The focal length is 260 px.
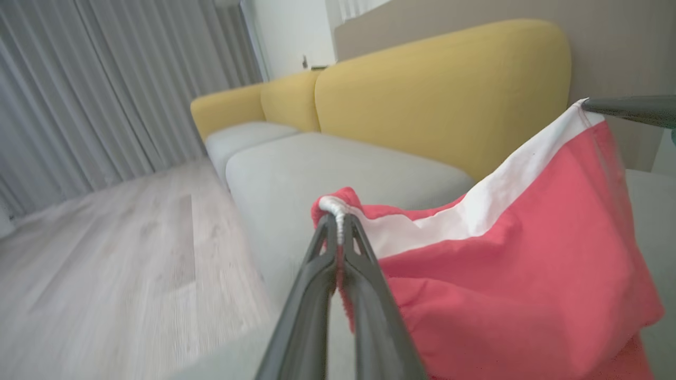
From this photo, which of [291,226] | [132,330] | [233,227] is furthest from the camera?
[233,227]

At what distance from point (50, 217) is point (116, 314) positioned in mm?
2228

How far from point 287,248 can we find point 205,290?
0.659m

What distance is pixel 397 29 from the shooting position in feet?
3.928

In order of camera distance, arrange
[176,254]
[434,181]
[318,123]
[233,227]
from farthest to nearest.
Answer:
[318,123], [233,227], [176,254], [434,181]

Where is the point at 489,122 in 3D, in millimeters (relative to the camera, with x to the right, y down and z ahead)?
(391, -207, 661)

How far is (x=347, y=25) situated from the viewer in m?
1.495

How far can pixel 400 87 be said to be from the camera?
891 mm

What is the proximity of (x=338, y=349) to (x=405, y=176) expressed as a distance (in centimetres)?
50.1

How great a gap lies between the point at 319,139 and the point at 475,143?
728 mm

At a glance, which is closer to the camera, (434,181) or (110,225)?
(434,181)

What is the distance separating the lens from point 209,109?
240.8 cm

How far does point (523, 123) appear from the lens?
641mm

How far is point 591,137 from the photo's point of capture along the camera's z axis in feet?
0.676

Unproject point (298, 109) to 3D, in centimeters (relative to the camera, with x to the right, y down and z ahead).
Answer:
(-26.7, -61.6, 171.0)

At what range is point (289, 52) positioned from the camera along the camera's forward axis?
89.85 inches

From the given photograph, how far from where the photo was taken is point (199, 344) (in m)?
0.767

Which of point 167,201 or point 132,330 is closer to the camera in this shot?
point 132,330

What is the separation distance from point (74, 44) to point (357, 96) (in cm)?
313.0

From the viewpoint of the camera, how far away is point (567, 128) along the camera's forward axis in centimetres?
21.9

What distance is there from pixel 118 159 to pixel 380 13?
311.1 centimetres

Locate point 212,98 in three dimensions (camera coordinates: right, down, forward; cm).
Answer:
(-119.8, -97.9, 241.4)

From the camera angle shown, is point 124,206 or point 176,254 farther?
point 124,206
